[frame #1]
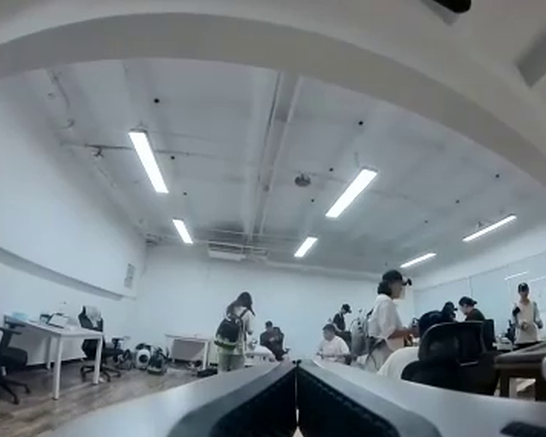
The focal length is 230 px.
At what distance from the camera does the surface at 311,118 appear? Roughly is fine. Depth: 10 ft.
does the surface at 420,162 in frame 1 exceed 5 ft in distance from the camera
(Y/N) Y.
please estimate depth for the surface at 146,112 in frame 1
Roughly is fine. About 9 ft.
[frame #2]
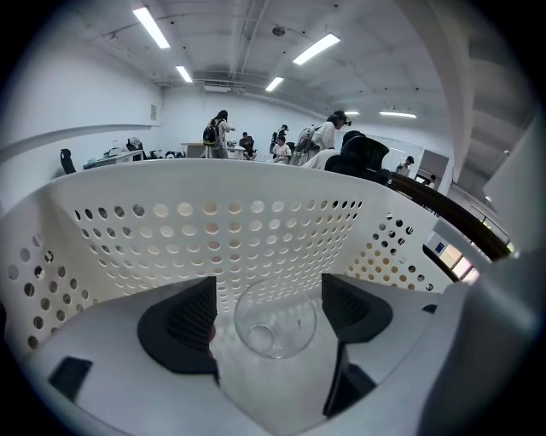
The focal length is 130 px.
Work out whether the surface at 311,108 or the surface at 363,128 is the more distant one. the surface at 311,108
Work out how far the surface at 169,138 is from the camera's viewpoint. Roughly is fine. About 13 ft.
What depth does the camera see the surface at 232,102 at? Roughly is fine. Close to 13 ft.
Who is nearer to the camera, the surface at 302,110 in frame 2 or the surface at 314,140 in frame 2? The surface at 314,140 in frame 2, it seems.
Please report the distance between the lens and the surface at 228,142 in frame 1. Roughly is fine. Around 11 ft.
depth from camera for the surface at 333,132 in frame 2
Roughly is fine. It's about 5 ft away.
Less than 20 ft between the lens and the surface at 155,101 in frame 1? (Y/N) Y.
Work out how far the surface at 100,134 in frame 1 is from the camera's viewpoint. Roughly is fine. Somewhere near 10 ft.
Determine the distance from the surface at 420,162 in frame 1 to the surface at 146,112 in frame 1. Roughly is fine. roughly 13 ft
